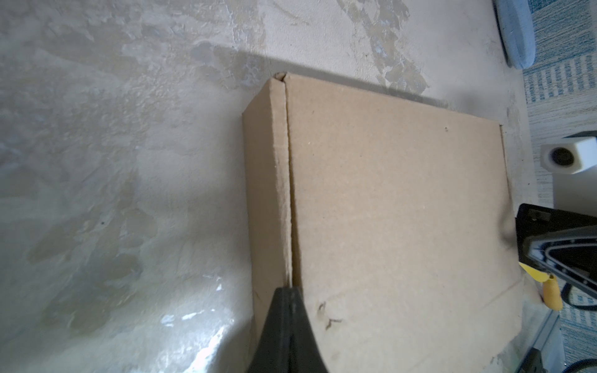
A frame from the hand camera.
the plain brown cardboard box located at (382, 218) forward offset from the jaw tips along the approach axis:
4.2 centimeters
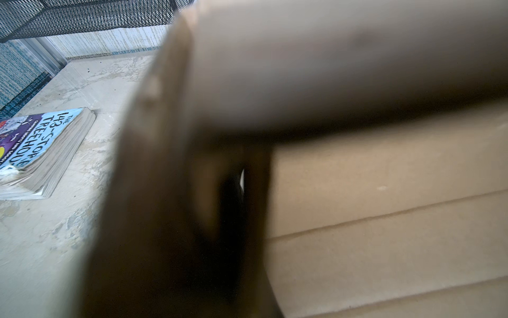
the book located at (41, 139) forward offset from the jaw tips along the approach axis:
15.5 centimeters
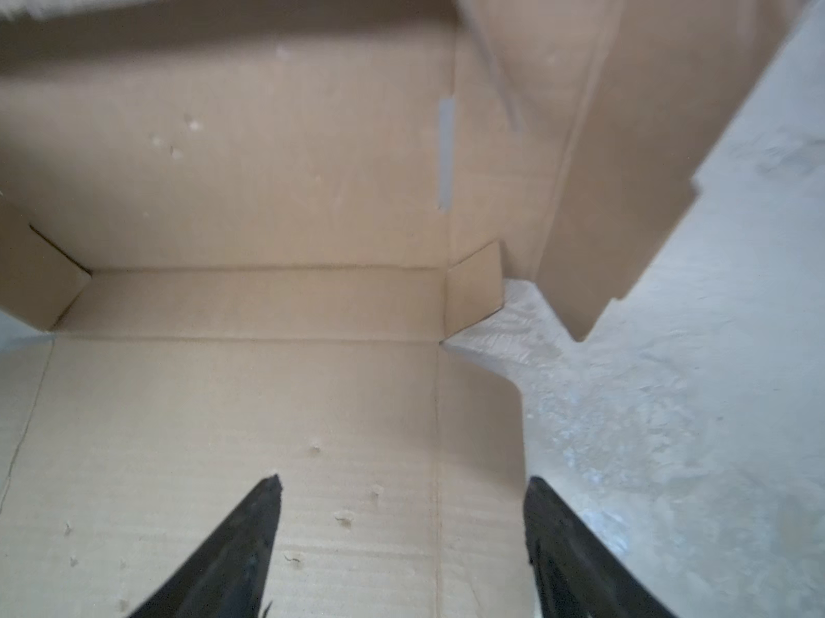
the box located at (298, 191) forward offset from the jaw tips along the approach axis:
14.4 centimeters
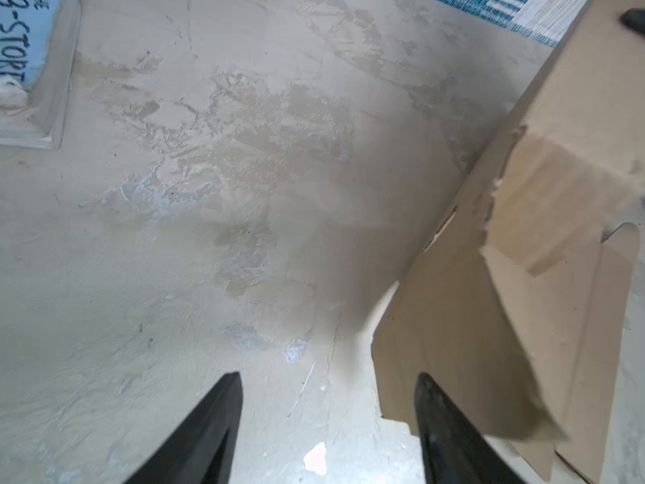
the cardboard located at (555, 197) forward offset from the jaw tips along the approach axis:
4.6 centimeters
